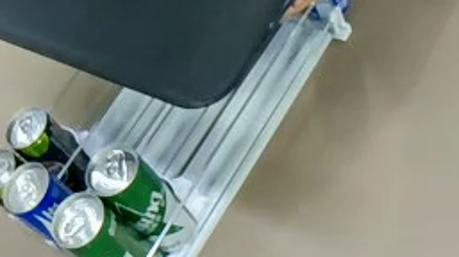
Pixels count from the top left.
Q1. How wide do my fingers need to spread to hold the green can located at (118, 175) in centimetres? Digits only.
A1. 4.8

